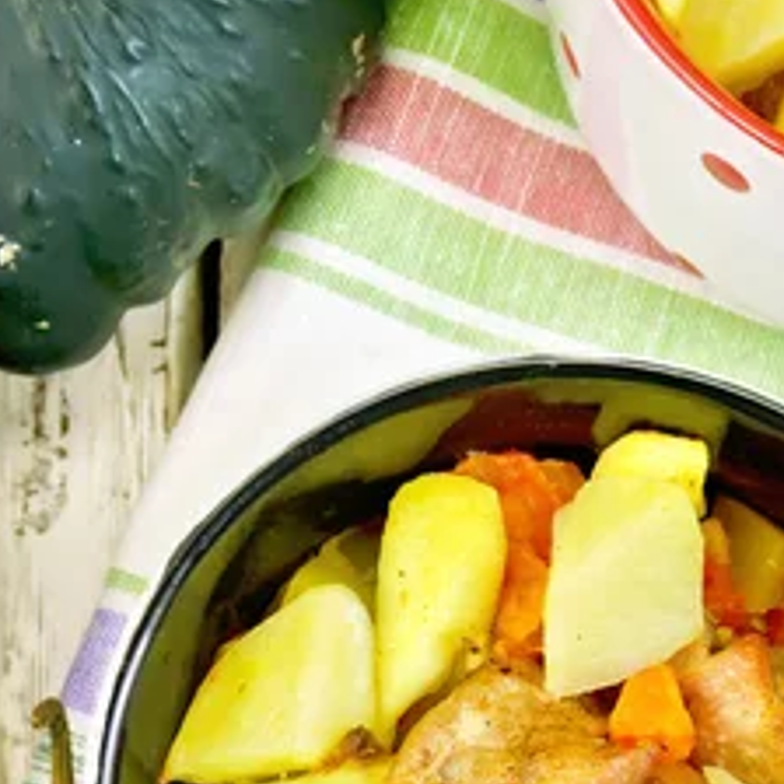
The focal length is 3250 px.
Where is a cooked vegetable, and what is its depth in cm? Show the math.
Pixel: (435, 586)
Endpoints: (390, 740), (463, 474)
Span in the image = sqrt((463 - 390)^2 + (740 - 474)^2) = 276 px
Real span: about 4.0 cm
Distance = focal length * real span / span in the image = 3250 * 4.0 / 276 = 47.1 cm
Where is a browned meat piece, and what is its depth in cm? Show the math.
Pixel: (509, 771)
Endpoints: (393, 771), (652, 768)
Span in the image = sqrt((652 - 393)^2 + (771 - 768)^2) = 259 px
Real span: about 3.6 cm
Distance = focal length * real span / span in the image = 3250 * 3.6 / 259 = 45.2 cm
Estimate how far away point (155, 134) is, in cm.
48.7
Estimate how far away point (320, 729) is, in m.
0.462
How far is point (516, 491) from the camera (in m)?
0.479
